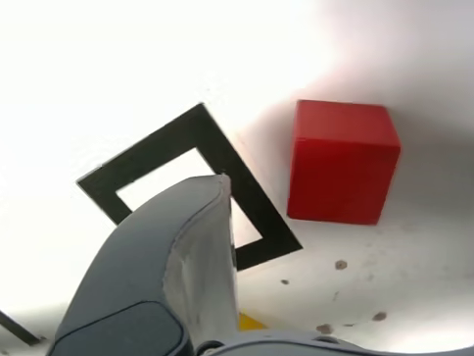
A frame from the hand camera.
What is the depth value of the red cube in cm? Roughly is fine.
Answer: 15
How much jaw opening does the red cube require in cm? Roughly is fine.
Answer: 4
